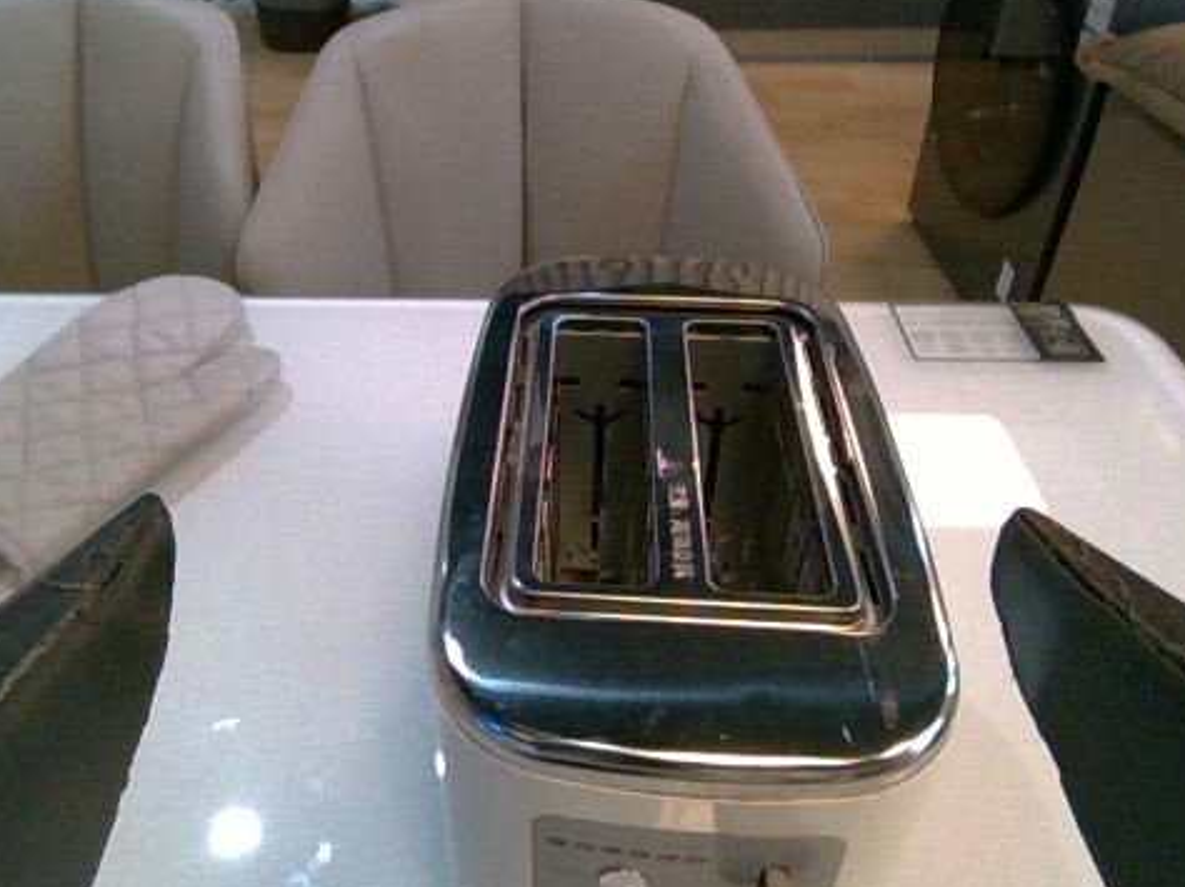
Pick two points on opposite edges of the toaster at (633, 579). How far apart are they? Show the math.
Real size ≈ 15.0 cm
Endpoints: (436, 579), (936, 579)
Size in pixels = 936 - 436 = 500 px
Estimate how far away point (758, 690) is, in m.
0.264
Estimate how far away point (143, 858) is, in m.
0.423
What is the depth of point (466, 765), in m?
0.281
